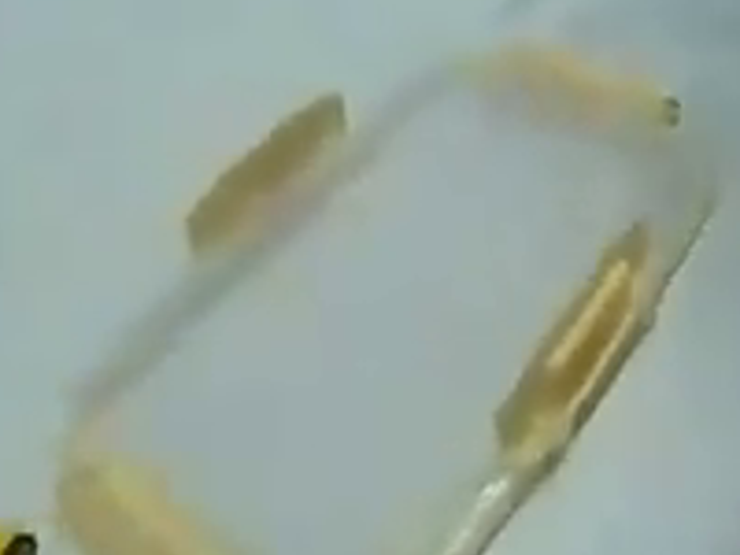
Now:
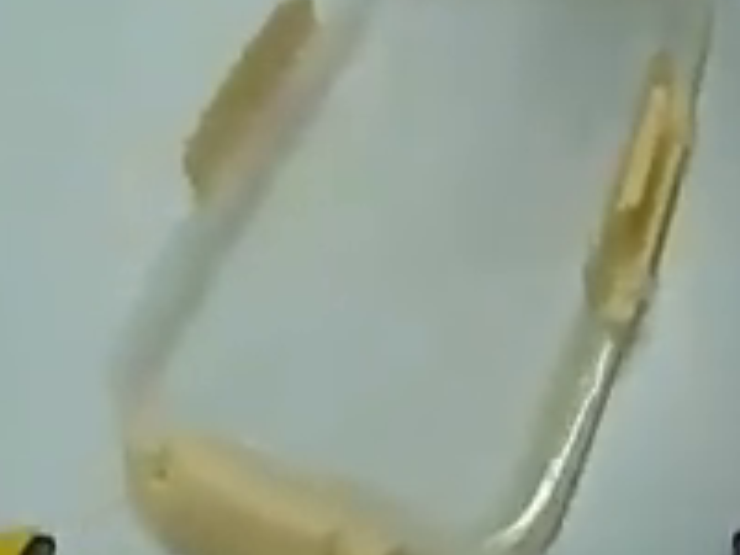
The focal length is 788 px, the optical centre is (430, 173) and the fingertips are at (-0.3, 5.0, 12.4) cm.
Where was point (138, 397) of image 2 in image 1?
[88, 418]
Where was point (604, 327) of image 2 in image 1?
[507, 467]
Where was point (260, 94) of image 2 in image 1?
[272, 180]
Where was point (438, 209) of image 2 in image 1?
[397, 323]
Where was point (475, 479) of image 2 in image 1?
out of view
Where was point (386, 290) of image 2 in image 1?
[329, 384]
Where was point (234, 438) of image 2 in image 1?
[162, 473]
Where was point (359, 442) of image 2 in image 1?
[267, 509]
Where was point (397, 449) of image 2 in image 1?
[297, 524]
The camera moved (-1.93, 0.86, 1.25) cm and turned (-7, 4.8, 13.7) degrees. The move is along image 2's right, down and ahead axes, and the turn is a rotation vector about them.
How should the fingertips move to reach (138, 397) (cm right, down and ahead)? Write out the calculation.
Same point in image 1: (88, 418)
Lens distortion: too large to triangulate
Depth by eye ~ 17.3 cm
Right of the camera ~ -6.9 cm
Down from the camera ~ 5.3 cm
From the fingertips = (right, down, depth) - fingertips = (-6.9, 5.3, 17.3) - (-0.3, 5.0, 12.4) = (-6.6, 0.3, 4.9) cm
Would the fingertips close on that exact spot? no
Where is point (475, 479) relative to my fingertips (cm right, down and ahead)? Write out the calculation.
Same point in image 1: out of view, so can't triangulate
Depth by eye ~ 14.7 cm
Right of the camera ~ 0.9 cm
Down from the camera ~ 6.0 cm
From the fingertips = (right, down, depth) - fingertips = (0.9, 6.0, 14.7) - (-0.3, 5.0, 12.4) = (1.2, 1.0, 2.3) cm
Would the fingertips close on that exact spot? no
